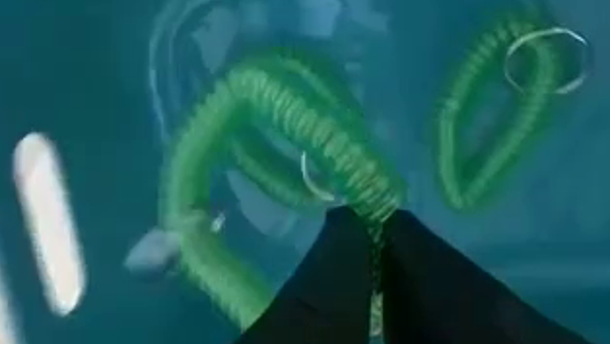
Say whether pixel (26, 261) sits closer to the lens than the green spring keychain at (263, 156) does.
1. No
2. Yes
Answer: 2. Yes
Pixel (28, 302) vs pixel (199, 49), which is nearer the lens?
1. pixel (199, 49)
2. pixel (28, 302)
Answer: 2. pixel (28, 302)
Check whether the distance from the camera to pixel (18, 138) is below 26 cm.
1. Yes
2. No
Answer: 1. Yes
